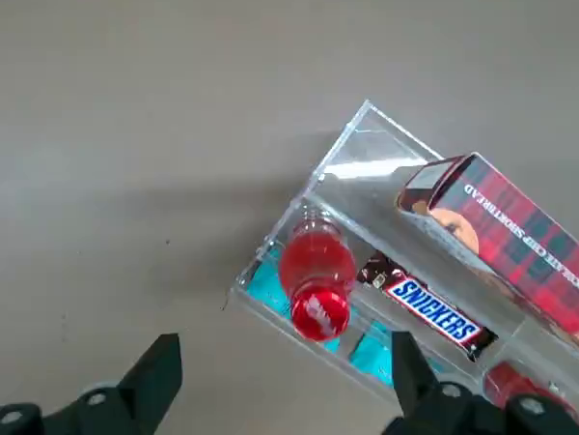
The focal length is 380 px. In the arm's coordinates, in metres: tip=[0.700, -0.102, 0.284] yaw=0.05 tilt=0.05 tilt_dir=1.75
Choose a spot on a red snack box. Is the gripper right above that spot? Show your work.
Red snack box: at (510, 232)
Spot straight below the gripper: (291, 322)
Offset right in the picture ≈ 0.113 m
Offset up in the picture ≈ 0.036 m
Picture right, in the arm's axes = (cos(yaw), sin(yaw)) = (cos(0.05), sin(0.05)) = (0.999, 0.050)
Picture up, in the arm's axes = (-sin(yaw), cos(yaw)) = (-0.050, 0.999)
Move = offset right × picture right + offset up × picture up = 0.113 × (0.999, 0.050) + 0.036 × (-0.050, 0.999) = (0.111, 0.042) m
New position = tip + move = (0.700, -0.102) + (0.111, 0.042) = (0.811, -0.060) m
Distance to move = √(0.111² + 0.042²) = 0.119 m
Lined up (within 0.02 m)? 0.119 ≥ 0.02, so no
